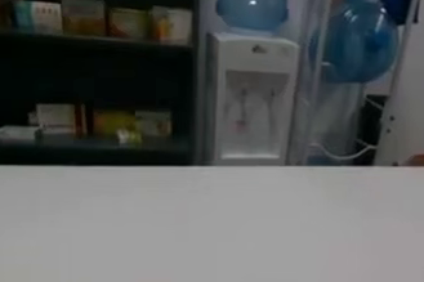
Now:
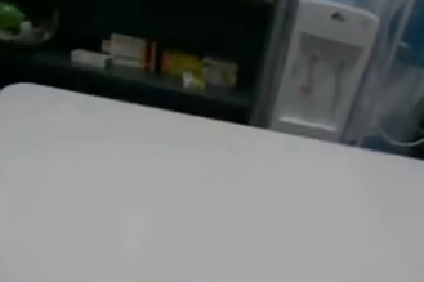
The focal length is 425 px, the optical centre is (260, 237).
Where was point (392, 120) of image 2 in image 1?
[331, 136]
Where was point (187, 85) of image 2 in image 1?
[123, 141]
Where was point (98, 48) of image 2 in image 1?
[25, 121]
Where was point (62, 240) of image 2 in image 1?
out of view
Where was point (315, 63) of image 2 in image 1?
[245, 97]
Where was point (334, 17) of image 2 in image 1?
[255, 50]
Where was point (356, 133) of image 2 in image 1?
[299, 155]
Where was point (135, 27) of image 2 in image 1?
[58, 94]
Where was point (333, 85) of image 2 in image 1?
[267, 114]
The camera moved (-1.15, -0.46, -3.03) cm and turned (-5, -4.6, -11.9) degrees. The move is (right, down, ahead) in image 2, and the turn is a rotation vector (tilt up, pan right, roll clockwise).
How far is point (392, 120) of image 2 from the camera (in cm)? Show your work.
Same point in image 1: (331, 136)
Lens distortion: small
Without the rotation = (331, 136) rotated by (5, 4.6, 11.9) degrees = (393, 115)
Parallax in y = 115 − 120 = -5 px, too small to triangulate
Estimated depth ≈ 206.3 cm
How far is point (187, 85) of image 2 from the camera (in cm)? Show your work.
Same point in image 1: (123, 141)
Lens distortion: small
Without the rotation = (123, 141) rotated by (5, 4.6, 11.9) degrees = (183, 81)
Parallax in x = 183 − 187 = -4 px, too small to triangulate
Estimated depth ≈ 165.2 cm
